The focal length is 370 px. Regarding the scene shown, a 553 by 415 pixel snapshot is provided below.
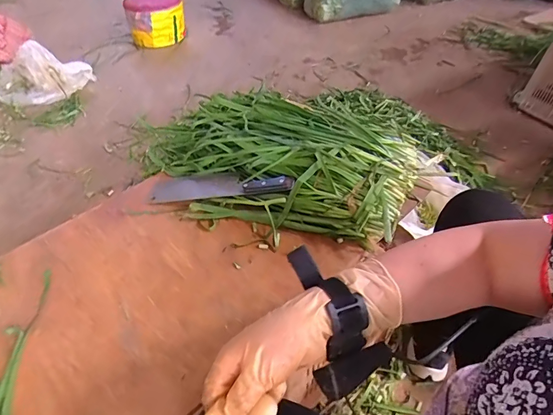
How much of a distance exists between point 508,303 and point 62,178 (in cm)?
146.2

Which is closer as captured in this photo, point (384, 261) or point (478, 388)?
point (478, 388)

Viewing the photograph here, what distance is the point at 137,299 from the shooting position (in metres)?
0.541

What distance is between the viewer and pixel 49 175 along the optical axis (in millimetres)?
1397

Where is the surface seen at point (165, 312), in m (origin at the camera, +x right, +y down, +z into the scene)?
(-0.157, 0.149, 0.526)

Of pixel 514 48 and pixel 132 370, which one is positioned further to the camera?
pixel 514 48

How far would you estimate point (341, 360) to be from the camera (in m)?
0.336

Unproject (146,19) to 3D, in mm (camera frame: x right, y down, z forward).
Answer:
(-794, -1150, 2271)

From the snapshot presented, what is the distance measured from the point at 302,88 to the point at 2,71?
1562 millimetres

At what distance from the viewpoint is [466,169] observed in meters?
1.389

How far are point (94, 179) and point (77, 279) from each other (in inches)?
35.37

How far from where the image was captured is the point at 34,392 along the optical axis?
449 mm

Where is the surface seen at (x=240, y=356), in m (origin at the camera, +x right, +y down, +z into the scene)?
(-0.030, 0.125, 0.312)

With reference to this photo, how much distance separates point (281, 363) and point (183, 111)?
1618 millimetres

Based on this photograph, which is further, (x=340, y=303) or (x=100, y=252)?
(x=100, y=252)

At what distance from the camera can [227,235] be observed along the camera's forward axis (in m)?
0.627

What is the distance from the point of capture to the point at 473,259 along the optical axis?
34.5cm

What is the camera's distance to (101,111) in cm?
176.6

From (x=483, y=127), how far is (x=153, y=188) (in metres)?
1.596

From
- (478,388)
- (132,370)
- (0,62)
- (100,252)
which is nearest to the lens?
(478,388)

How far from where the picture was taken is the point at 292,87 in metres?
2.244

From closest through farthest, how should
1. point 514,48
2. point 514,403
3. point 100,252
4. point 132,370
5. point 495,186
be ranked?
point 514,403 → point 132,370 → point 100,252 → point 495,186 → point 514,48

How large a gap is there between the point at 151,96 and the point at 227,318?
1.779 meters
